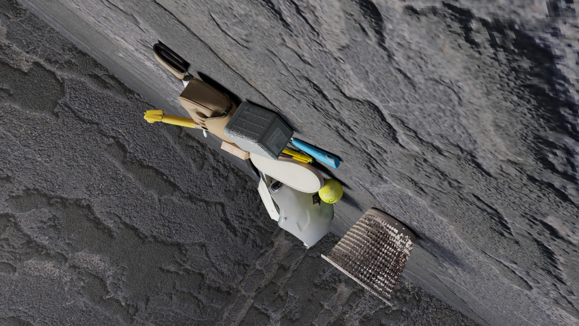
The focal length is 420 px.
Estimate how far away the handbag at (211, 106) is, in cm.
102.8
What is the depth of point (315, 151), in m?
0.91
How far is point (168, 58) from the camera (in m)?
0.97
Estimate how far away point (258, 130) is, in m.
0.85
